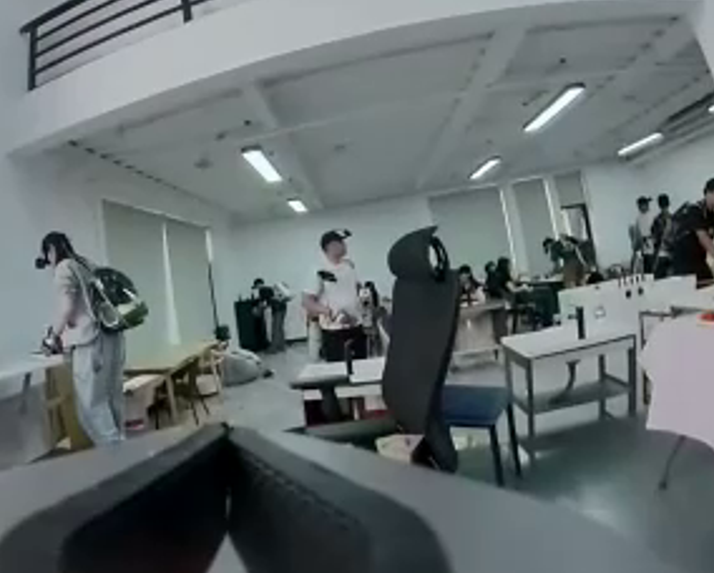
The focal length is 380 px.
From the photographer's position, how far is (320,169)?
14.842ft

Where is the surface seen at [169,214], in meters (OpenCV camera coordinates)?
(-2.343, -0.900, 4.330)

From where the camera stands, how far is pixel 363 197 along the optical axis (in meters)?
4.788

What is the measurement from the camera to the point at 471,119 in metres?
4.047

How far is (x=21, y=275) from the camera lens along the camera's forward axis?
1.966 meters

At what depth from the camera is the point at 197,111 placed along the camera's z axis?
2604mm

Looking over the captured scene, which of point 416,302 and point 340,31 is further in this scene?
point 340,31

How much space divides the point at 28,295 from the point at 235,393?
253.2cm

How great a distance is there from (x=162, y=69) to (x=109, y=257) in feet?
7.110

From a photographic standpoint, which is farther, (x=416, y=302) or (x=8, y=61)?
(x=8, y=61)

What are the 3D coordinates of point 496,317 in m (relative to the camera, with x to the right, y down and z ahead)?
(1.506, 0.345, 4.205)

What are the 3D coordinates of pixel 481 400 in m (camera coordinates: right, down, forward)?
(0.505, 0.453, 1.547)

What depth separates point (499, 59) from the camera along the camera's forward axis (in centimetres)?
256.3

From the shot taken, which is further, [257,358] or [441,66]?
[257,358]

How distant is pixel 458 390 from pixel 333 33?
1875 mm

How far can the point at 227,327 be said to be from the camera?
499.2cm

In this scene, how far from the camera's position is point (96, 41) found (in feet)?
6.382

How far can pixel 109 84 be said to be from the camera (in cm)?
182.2

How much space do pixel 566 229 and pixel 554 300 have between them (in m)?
1.224

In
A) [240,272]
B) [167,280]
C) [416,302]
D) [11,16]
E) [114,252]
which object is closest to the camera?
[416,302]

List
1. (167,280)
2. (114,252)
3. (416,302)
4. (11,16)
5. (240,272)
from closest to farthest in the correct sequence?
(416,302) → (11,16) → (114,252) → (167,280) → (240,272)

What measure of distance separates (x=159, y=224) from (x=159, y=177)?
0.676m

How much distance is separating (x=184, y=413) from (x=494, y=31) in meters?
4.213
